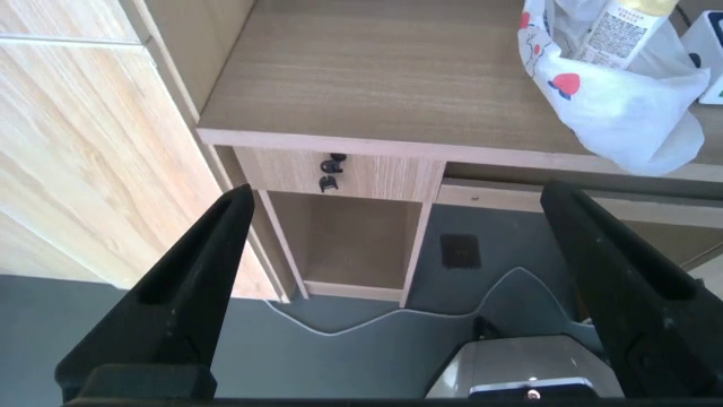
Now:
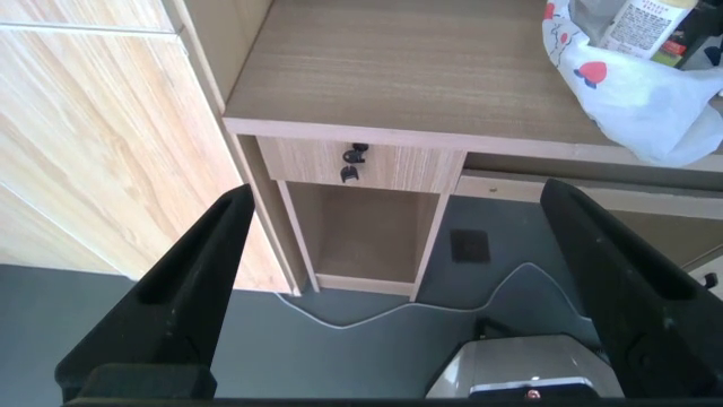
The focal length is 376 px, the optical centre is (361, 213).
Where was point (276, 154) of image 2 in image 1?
[254, 164]
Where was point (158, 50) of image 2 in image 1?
[126, 61]
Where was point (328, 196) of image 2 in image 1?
[314, 204]
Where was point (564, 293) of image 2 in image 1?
[554, 298]
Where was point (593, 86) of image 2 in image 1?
[568, 97]
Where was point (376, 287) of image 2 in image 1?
[365, 294]
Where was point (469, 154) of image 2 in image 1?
[448, 163]
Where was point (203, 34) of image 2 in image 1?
[173, 44]
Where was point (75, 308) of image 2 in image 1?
[60, 316]
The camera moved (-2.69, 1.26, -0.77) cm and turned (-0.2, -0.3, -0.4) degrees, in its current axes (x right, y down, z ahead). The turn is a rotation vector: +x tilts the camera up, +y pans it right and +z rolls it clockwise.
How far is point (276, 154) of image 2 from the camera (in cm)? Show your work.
In image 1: (254, 164)
Lens distortion: small
Without the rotation = (254, 164) rotated by (0.2, 0.3, 0.4) degrees = (256, 162)
Disparity in x = 256 - 276 = -20 px
Pixels from centre = 256 - 361 = -105 px
Depth = (focal length × move right - pixels from centre × move ahead) / disparity = (376 × (-2.69) - (-105) × (-0.77)) / (-20) = (-1011.44 - 80.85) / (-20) = -1092.29 / (-20) = 54.6 cm
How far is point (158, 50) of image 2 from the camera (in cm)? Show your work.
In image 1: (126, 61)
Lens distortion: small
Without the rotation = (126, 61) rotated by (0.2, 0.3, 0.4) degrees = (129, 58)
Disparity in x = 129 - 158 = -29 px
Pixels from centre = 129 - 361 = -232 px
Depth = (focal length × move right - pixels from centre × move ahead) / disparity = (376 × (-2.69) - (-232) × (-0.77)) / (-29) = (-1011.44 - 178.64) / (-29) = -1190.08 / (-29) = 41.0 cm
